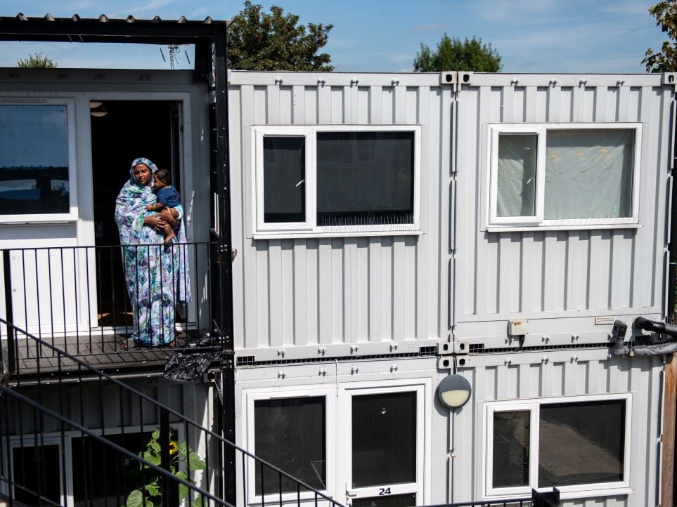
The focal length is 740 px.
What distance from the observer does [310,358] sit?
6.45 meters

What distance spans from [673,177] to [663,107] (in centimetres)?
65

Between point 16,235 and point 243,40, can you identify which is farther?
point 243,40

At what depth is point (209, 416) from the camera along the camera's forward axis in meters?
6.87

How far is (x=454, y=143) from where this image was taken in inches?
255

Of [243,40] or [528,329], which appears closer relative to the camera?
[528,329]

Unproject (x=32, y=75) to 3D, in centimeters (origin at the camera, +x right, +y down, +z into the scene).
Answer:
(-271, -158, 647)

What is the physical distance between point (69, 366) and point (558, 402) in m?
4.37

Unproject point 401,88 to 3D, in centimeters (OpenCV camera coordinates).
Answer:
(54, -142, 634)

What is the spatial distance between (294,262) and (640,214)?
324cm

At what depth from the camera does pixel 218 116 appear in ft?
18.9

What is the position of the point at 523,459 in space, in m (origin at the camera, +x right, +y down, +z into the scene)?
(1.73, 1.93, 6.94)

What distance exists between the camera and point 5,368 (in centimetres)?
590

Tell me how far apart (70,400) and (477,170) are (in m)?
4.14

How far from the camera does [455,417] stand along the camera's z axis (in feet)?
22.1

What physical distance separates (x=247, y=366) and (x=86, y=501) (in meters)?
1.84

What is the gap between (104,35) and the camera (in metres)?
5.58

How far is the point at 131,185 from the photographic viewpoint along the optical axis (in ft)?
20.9

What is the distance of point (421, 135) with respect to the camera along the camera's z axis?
6.43m

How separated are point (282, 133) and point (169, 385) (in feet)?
8.25
